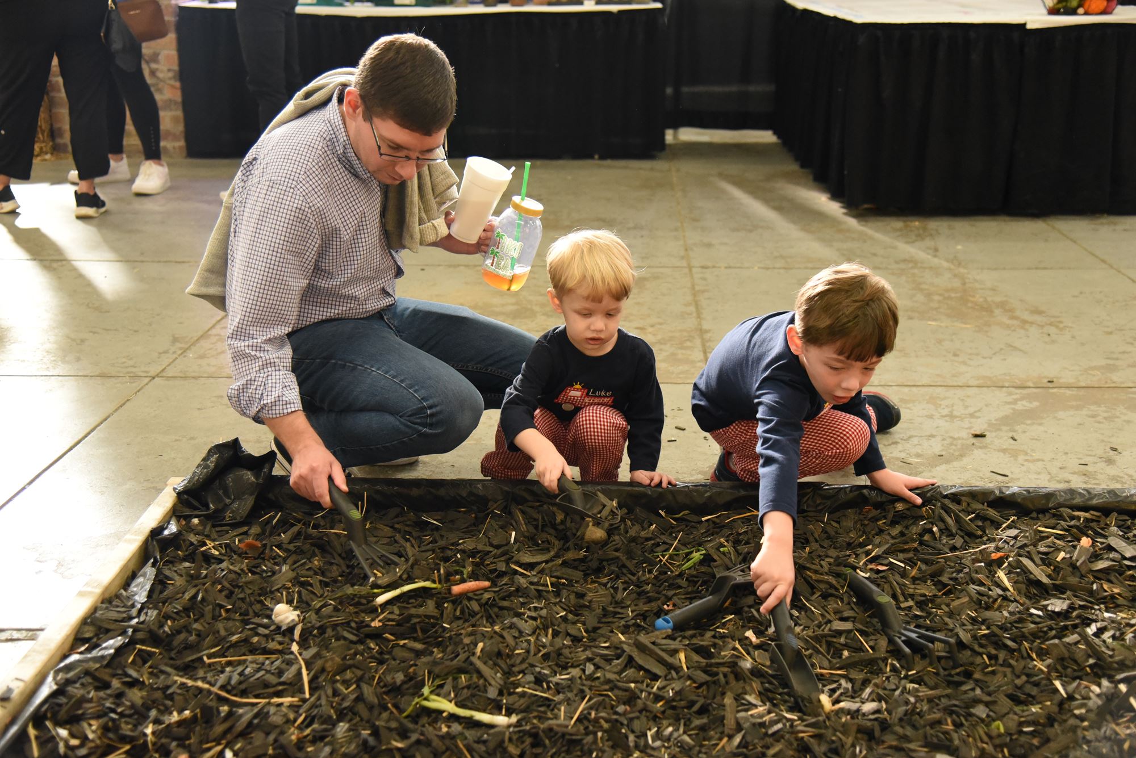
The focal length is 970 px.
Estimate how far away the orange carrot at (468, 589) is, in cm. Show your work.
Edges: (450, 591), (490, 582)
Physical size ≈ 8.5 cm
Apparent size = sqrt((490 - 450)^2 + (591 - 582)^2) = 41 px
Depth = focal length * physical size / apparent size = 970 * 8.5 / 41 = 201.1 cm
